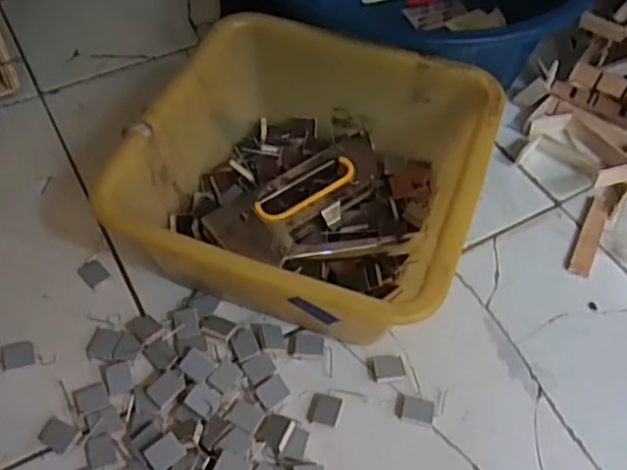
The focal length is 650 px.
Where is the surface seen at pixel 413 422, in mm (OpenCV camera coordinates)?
(77, 144, 500)

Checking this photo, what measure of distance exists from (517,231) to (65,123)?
0.478 metres

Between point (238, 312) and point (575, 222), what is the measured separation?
1.082ft

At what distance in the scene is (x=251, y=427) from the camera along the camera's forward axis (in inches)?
19.24

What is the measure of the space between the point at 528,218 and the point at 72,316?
426mm

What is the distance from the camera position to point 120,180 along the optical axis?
489mm

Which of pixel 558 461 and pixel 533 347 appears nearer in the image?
pixel 558 461

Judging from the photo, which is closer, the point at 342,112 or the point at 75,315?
the point at 75,315

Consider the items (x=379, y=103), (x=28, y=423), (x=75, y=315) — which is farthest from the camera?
(x=379, y=103)

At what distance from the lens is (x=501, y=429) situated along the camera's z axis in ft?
1.655

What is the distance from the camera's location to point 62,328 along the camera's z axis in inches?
21.15

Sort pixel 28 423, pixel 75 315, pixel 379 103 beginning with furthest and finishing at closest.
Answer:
1. pixel 379 103
2. pixel 75 315
3. pixel 28 423

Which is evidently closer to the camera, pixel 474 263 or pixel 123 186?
pixel 123 186

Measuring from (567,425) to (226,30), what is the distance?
44.2 centimetres

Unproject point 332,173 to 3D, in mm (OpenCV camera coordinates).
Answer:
(17, -56, 588)

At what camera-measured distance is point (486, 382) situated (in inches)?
20.75

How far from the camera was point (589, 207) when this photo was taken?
632 mm

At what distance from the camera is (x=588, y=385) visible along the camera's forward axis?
528 millimetres

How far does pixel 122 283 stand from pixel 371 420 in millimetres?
245

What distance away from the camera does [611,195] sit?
2.079ft

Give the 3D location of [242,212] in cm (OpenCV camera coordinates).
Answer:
(-5.9, -1.9, 54.5)

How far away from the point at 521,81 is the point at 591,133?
0.356 ft

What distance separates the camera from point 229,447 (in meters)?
0.468
